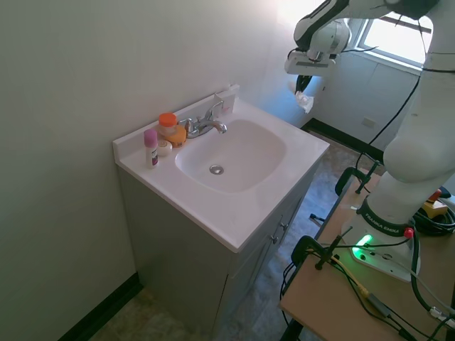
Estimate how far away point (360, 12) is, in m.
0.711
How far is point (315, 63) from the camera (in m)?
1.061
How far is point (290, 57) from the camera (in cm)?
102.6
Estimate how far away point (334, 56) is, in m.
1.036
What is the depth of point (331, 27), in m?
0.866
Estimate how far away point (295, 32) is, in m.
0.896
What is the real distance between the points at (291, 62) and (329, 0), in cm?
28.6
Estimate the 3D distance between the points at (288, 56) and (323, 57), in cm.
13.0
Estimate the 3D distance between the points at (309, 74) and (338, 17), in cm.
34.9
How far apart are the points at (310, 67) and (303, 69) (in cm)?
2.9
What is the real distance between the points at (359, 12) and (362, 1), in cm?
2.8
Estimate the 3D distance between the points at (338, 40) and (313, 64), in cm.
18.3
